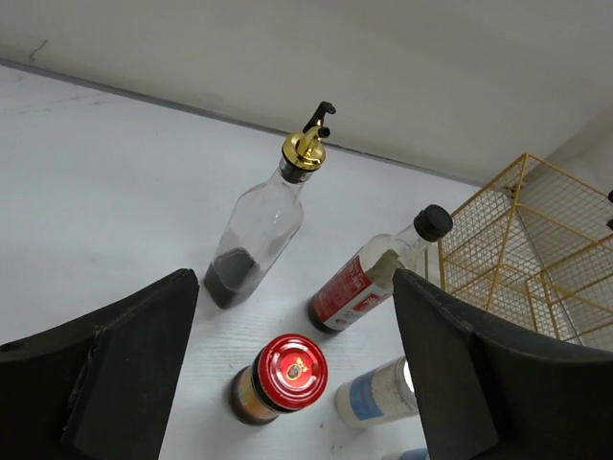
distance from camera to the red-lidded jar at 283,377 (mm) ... 325
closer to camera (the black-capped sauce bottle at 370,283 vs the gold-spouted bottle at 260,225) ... gold-spouted bottle
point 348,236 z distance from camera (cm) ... 63.2
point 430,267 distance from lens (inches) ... 26.5
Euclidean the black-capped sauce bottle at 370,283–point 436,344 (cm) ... 30.5
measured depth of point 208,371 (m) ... 0.429
